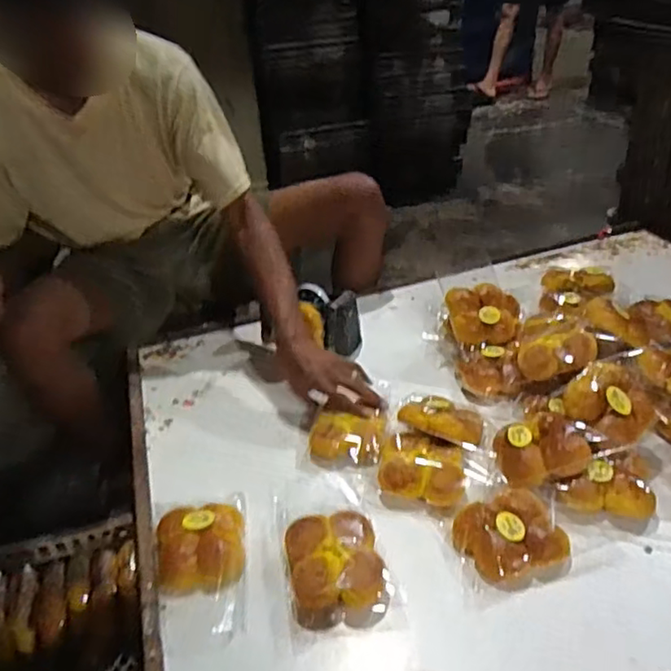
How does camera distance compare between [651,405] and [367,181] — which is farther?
[367,181]

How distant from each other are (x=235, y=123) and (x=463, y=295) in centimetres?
124.7

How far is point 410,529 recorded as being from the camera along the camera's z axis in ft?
2.58

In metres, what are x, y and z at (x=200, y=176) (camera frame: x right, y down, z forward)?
(-0.237, -0.280, 1.087)

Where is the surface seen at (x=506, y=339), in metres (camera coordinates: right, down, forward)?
(0.291, 0.006, 1.049)

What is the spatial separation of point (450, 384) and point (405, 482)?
263 mm

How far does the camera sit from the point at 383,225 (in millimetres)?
1236

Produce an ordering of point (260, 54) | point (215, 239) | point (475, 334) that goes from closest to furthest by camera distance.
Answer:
point (475, 334)
point (215, 239)
point (260, 54)

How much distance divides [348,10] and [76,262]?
1467 millimetres

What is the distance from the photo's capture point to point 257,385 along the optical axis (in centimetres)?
106.6

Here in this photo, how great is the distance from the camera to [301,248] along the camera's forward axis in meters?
1.40

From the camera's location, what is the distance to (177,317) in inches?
51.59

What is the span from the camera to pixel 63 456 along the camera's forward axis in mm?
1348

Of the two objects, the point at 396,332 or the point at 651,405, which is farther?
the point at 396,332

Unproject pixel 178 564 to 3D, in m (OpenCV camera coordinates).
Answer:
(-0.185, 0.271, 0.729)

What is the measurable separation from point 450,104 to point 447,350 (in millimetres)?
1524

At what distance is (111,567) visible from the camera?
37.93 inches

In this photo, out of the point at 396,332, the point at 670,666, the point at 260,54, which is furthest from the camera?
the point at 260,54

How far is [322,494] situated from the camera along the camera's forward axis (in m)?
0.82

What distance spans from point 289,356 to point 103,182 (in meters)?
0.48

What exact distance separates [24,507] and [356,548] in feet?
2.96

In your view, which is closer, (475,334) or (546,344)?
(546,344)

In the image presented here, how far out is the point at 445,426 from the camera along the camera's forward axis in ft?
2.87
